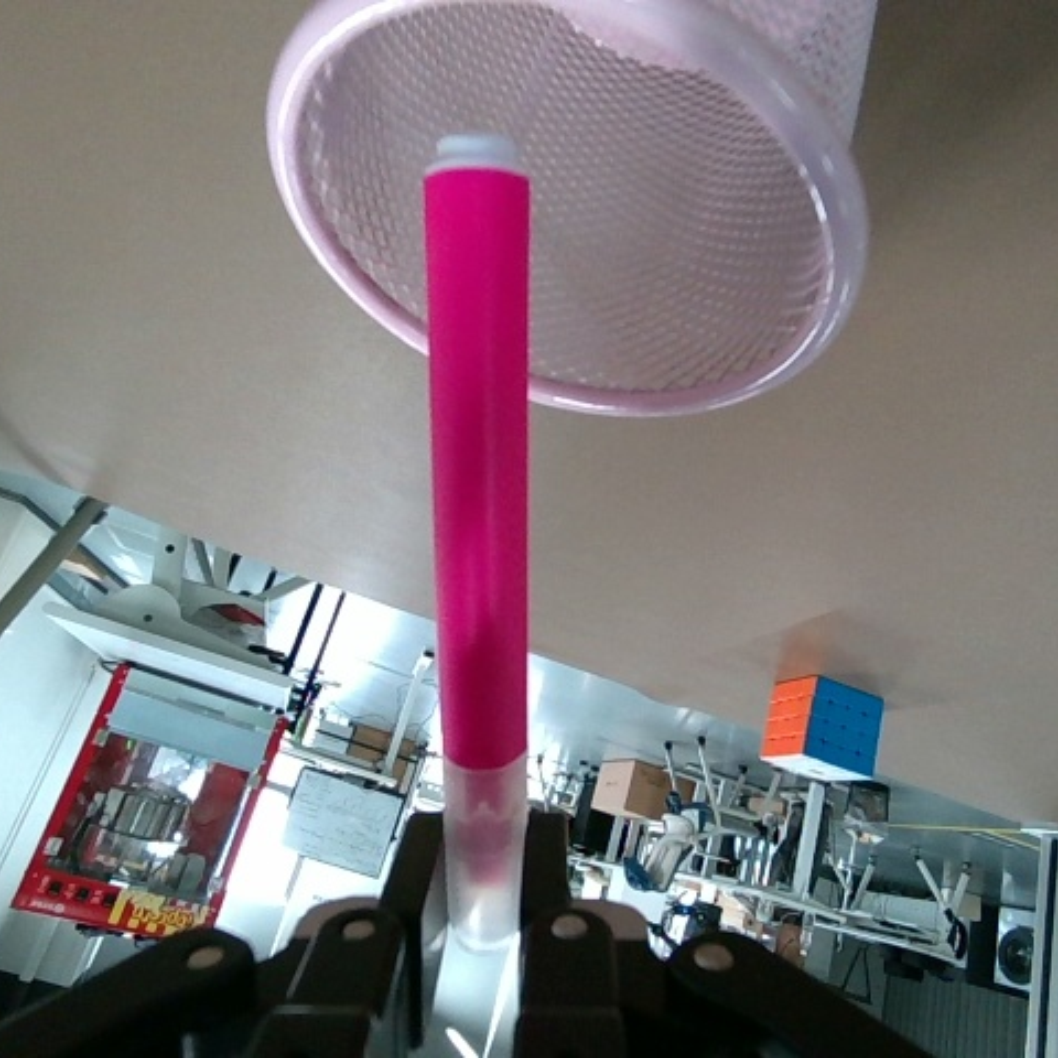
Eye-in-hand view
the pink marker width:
13 millimetres
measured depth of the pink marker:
116 millimetres
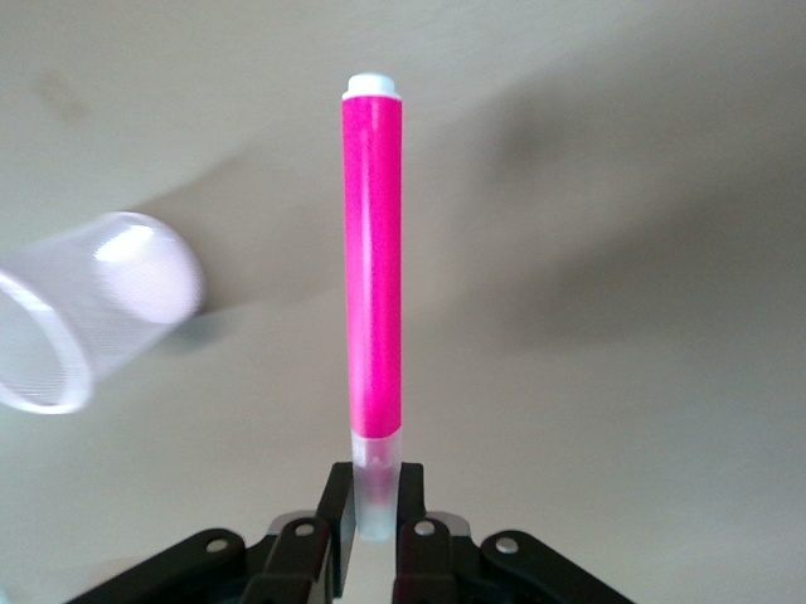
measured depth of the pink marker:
120 millimetres
